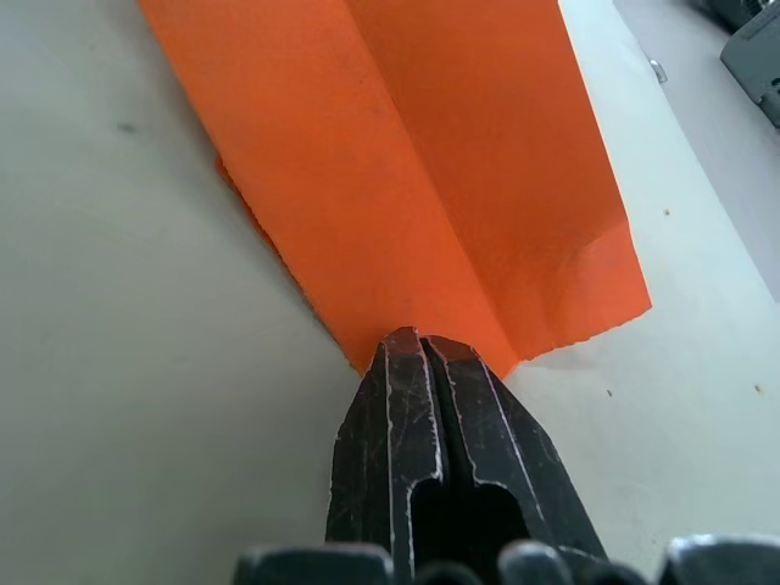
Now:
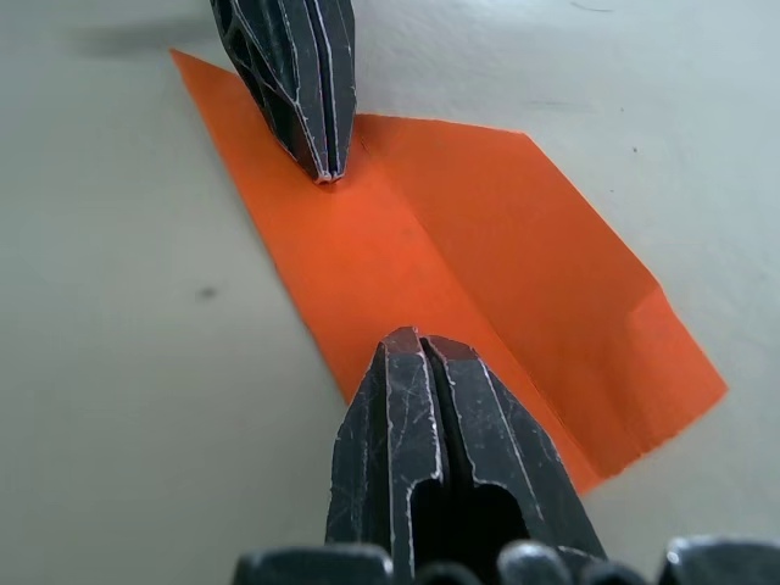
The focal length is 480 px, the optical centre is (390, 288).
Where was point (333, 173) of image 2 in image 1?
moved
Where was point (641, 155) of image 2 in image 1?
hidden
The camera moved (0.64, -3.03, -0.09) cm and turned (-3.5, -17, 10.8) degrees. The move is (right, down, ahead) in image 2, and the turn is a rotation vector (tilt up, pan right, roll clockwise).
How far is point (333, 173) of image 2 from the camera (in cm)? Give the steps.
In image 1: it moved, so can't triangulate
Depth by eye ~ 12.5 cm
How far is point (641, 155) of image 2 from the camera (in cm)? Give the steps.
In image 1: hidden, so can't triangulate
Depth by eye ~ 15.4 cm
